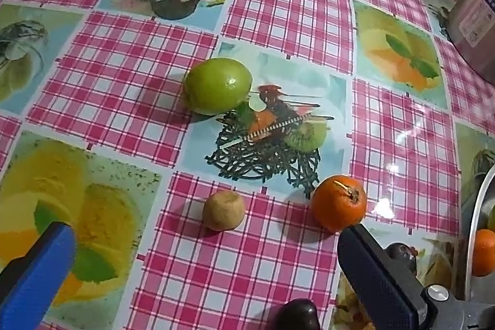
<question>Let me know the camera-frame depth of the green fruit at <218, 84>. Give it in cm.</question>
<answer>20.3 centimetres</answer>
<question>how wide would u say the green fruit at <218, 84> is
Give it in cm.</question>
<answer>4.7 centimetres</answer>
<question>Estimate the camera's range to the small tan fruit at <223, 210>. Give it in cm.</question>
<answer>17.8 centimetres</answer>
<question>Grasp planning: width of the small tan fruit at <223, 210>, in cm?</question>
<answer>2.5 centimetres</answer>
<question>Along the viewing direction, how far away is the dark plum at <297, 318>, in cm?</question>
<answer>15.2 centimetres</answer>
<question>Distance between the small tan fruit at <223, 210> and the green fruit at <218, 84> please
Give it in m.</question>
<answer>0.080 metres</answer>
